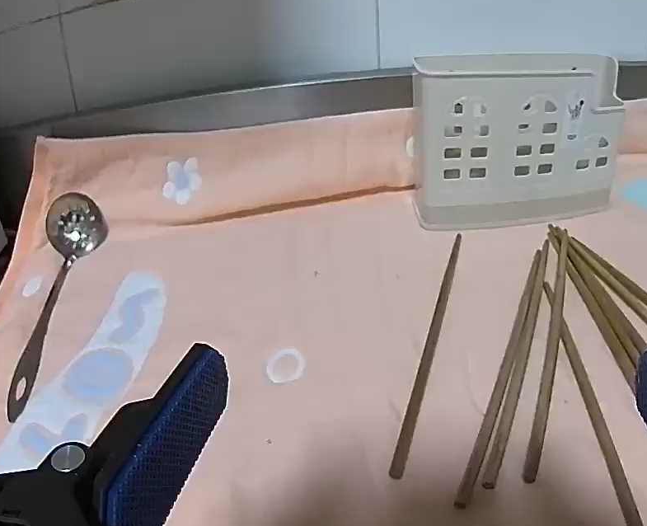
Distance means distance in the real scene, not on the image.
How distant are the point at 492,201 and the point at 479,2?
0.209 m

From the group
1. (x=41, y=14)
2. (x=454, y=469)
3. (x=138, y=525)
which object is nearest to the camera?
(x=138, y=525)

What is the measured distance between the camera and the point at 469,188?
16.35 inches

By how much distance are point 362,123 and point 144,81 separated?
22.9 centimetres

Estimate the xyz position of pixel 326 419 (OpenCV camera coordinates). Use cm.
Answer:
(-0.1, 9.0, 28.7)

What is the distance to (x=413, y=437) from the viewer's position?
0.881 ft

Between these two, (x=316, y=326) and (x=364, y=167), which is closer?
(x=316, y=326)

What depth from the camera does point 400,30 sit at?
459 mm

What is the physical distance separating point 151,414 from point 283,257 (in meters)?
0.339

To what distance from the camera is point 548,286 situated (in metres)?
0.355

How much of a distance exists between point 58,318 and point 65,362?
5.9 cm

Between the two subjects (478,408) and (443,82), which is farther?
(443,82)

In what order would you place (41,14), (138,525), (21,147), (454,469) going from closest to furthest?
(138,525) → (454,469) → (41,14) → (21,147)

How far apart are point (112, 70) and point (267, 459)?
0.403 meters

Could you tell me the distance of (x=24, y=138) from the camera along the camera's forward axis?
1.540 feet

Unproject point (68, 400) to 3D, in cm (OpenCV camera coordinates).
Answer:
(-18.2, 9.8, 31.6)

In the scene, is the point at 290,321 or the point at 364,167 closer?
the point at 290,321

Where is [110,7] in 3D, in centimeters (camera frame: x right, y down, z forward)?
(-22.5, -24.0, 42.8)

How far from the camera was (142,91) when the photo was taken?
1.574 feet

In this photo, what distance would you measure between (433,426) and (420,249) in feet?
0.591

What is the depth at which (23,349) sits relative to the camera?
0.359 meters

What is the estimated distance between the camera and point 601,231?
407 mm

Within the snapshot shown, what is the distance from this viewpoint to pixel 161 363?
0.340 meters
